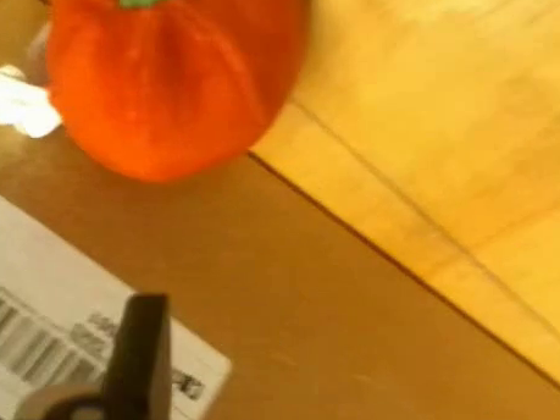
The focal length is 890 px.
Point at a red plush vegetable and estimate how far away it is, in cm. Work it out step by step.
Pixel: (172, 68)
Edge pixels: (49, 74), (307, 21)
Size in pixels = sqrt((307 - 49)**2 + (74 - 21)**2) = 263 px
True size ~ 7.7 cm
Depth = focal length * true size / size in pixels = 890 * 7.7 / 263 = 26.1 cm
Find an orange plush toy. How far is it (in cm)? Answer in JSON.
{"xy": [177, 7], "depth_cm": 24.1}
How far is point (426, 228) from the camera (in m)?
0.324
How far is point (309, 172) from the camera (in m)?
0.334
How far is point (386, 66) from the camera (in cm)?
28.6
